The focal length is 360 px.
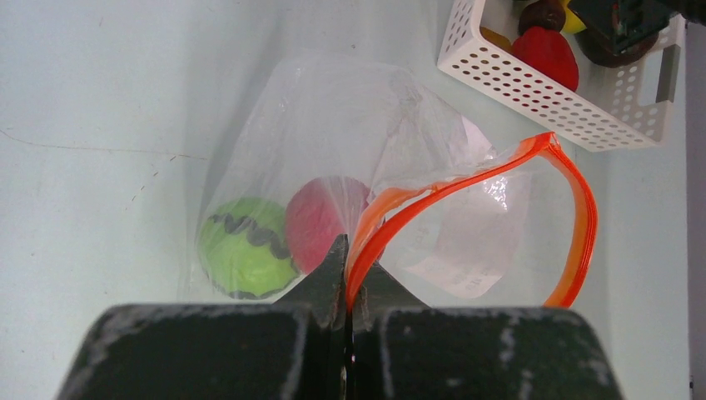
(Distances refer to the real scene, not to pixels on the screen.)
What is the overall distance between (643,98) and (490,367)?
581 mm

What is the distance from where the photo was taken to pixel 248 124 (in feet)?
1.11

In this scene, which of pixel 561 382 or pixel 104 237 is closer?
pixel 561 382

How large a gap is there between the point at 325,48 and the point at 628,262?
0.51 metres

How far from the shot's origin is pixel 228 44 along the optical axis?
13.23 inches

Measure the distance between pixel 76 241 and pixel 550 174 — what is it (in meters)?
0.52

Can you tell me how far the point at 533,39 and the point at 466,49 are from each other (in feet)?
0.35

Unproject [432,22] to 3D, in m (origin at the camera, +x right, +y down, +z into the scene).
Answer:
(0.091, -0.210, 0.421)

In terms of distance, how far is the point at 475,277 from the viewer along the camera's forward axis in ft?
1.35

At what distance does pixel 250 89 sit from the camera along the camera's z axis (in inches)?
13.40

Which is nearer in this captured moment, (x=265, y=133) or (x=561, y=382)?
(x=561, y=382)

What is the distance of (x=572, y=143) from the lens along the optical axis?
1.598ft

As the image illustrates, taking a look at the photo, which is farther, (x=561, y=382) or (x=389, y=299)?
(x=389, y=299)

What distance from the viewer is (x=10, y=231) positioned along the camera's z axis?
0.27 m

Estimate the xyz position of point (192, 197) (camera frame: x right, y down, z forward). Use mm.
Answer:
(-144, -3, 316)

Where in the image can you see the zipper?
(376,218)

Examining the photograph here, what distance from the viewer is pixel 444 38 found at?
419mm

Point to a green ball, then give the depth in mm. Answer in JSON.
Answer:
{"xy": [247, 247], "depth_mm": 302}

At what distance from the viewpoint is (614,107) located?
0.49 metres

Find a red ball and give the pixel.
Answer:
[320, 218]

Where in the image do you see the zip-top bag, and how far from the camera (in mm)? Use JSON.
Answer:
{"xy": [333, 117], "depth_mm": 368}
